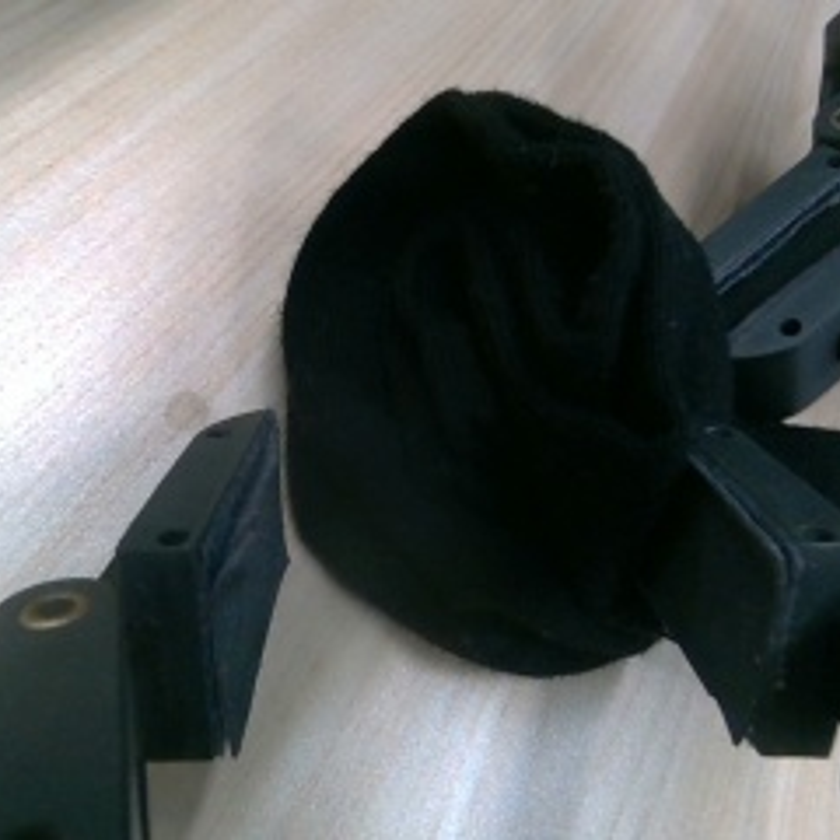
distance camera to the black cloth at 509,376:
8 cm
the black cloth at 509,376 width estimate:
5 cm
